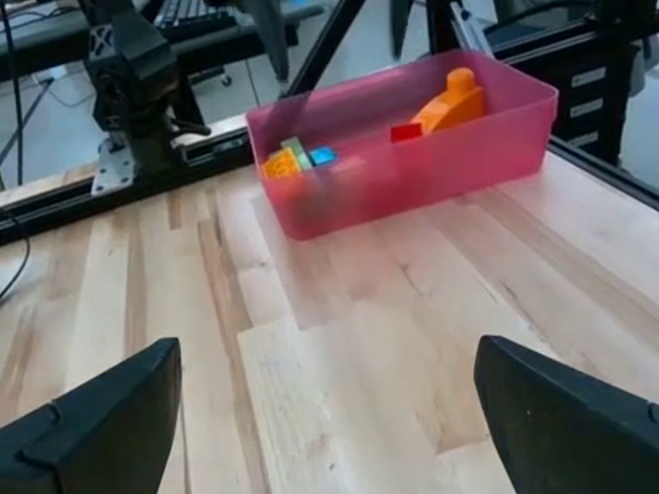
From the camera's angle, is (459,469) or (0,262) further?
(0,262)

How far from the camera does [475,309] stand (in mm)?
348

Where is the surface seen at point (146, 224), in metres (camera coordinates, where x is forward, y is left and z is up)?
(0.531, 0.193, 0.024)

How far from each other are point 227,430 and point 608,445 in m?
0.262

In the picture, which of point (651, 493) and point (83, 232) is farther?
point (83, 232)

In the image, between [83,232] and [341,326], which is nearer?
[341,326]

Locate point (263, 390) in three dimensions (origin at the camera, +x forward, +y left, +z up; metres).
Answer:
(0.321, 0.042, -0.091)

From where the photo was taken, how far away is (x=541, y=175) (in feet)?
1.527

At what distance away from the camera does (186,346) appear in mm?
368

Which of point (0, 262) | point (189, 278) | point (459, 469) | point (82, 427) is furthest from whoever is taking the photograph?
point (0, 262)

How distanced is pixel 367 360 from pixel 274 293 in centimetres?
10.4

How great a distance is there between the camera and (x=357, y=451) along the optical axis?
27.6 centimetres

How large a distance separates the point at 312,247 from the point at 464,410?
199 millimetres

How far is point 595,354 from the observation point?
302 mm

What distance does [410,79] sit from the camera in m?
0.579

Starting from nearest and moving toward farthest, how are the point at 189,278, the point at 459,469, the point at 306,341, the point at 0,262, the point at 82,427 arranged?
the point at 82,427 < the point at 459,469 < the point at 306,341 < the point at 189,278 < the point at 0,262

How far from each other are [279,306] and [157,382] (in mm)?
302

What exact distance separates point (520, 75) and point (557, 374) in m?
0.447

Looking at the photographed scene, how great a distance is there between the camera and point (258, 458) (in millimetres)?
282

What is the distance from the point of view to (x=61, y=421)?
0.065 metres

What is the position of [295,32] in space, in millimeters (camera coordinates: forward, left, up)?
(998, 68, 408)

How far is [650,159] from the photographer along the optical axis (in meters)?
1.964

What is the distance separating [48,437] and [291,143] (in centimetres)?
50.0
